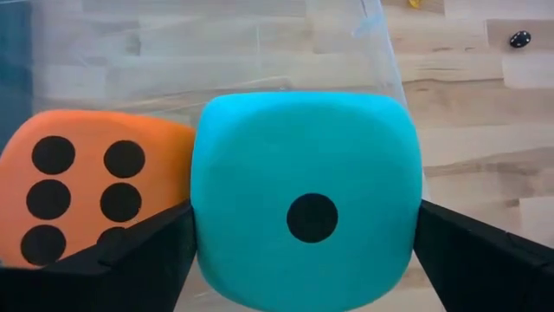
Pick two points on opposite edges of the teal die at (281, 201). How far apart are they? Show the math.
Physical span ~ 7.7 cm
Edges: (191, 201), (420, 201)
Span in the image = 420 - 191 = 229 px
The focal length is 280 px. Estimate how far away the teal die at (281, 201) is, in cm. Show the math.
Distance = focal length * physical span / span in the image = 280 * 7.7 / 229 = 9.4 cm
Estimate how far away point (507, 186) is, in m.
0.325
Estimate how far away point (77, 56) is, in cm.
28.0
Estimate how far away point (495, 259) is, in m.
0.066
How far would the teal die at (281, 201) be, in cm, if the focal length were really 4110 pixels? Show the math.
Distance = focal length * physical span / span in the image = 4110 * 7.7 / 229 = 138.2 cm
